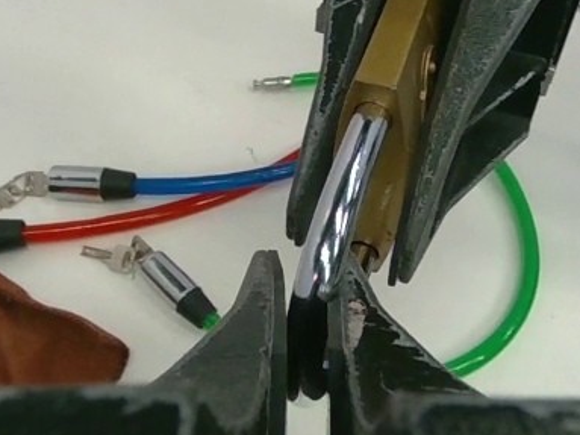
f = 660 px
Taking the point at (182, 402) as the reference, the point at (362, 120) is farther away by 9.2cm.
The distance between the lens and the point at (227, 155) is 52.2cm.
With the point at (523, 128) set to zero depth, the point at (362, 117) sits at -6.5cm.
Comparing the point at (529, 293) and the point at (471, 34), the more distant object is the point at (529, 293).
